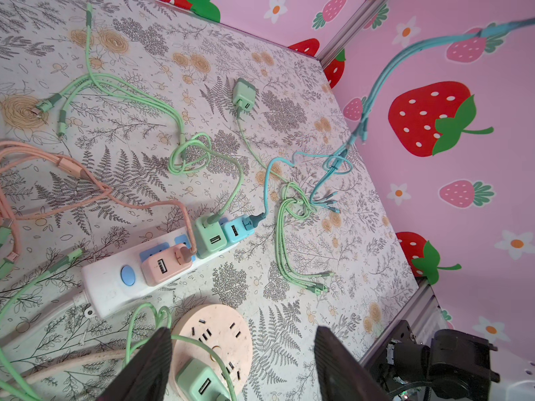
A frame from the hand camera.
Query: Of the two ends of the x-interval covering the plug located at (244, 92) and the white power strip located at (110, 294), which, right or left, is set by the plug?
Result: right
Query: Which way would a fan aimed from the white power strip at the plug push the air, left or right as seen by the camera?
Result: right
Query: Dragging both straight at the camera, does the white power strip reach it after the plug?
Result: no
